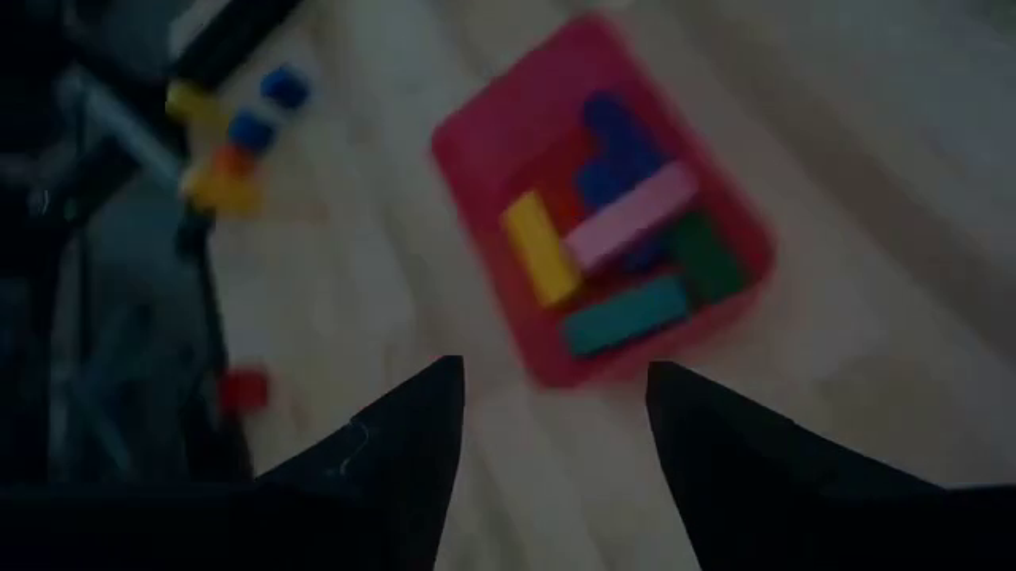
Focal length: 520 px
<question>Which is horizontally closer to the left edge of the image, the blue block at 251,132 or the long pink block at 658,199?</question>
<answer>The blue block.</answer>
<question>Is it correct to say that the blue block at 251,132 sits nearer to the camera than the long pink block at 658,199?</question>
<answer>No.</answer>
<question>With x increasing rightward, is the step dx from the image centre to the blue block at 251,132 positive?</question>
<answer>No.</answer>
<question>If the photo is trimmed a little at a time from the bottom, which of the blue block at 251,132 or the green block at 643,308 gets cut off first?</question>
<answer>The green block.</answer>
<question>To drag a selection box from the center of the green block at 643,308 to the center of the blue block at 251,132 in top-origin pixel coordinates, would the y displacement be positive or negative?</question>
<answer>Negative.</answer>
